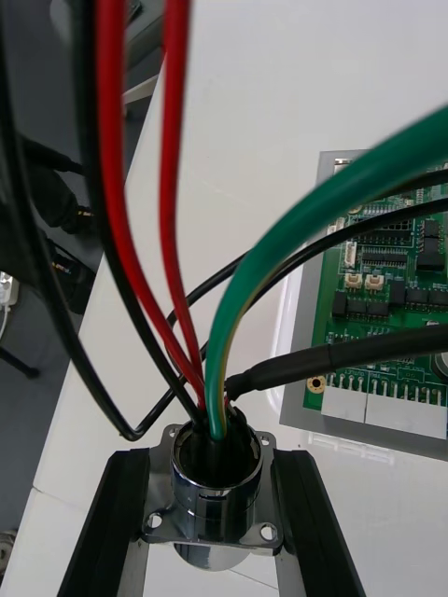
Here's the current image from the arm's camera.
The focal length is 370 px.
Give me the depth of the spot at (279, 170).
About 39.2 centimeters
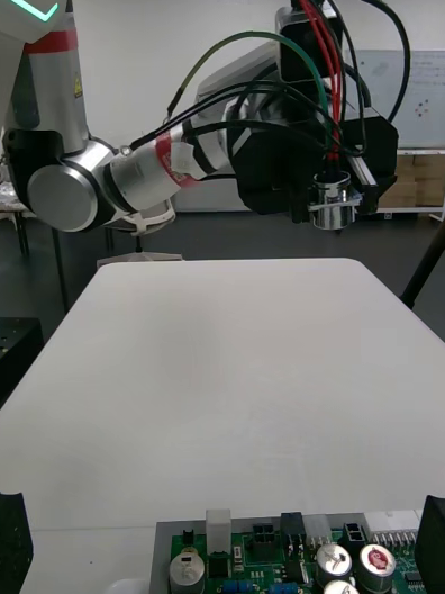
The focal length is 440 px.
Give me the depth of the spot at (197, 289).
About 104.8 centimeters
